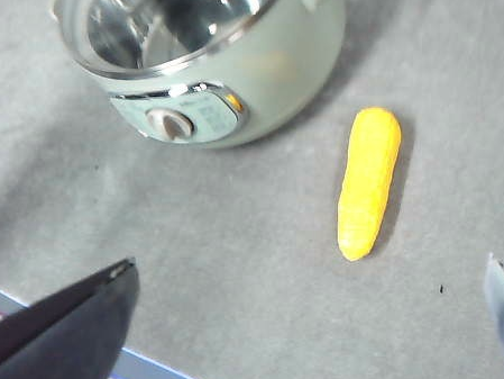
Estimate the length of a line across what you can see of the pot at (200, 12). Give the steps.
Real size: about 25.8 cm
Edges: (60, 26), (344, 26)
Apparent size = 344 - 60 = 284 px
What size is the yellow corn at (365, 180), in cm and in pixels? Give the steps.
Real size: about 12.8 cm
Edges: (348, 258), (381, 108)
Apparent size = sqrt((381 - 348)^2 + (258 - 108)^2) = 154 px
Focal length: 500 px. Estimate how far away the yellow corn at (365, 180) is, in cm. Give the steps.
Depth = focal length * real size / apparent size = 500 * 12.8 / 154 = 41.6 cm
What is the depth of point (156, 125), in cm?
42.8
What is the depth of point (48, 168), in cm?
57.0
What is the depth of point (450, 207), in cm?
40.8
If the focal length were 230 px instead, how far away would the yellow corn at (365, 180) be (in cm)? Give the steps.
Depth = focal length * real size / apparent size = 230 * 12.8 / 154 = 19.1 cm
